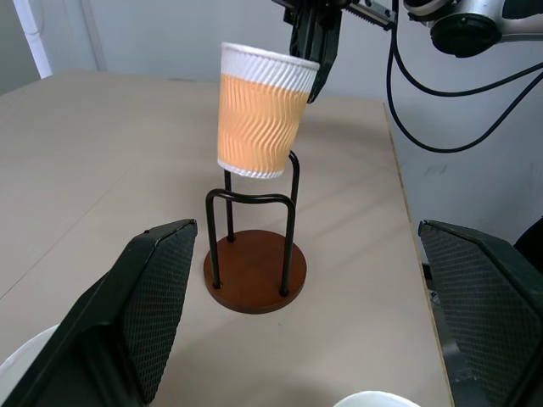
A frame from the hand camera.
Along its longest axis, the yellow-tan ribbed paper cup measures 92 millimeters.
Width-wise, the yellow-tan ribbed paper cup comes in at 61 millimeters.
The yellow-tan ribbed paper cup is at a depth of 225 millimeters.
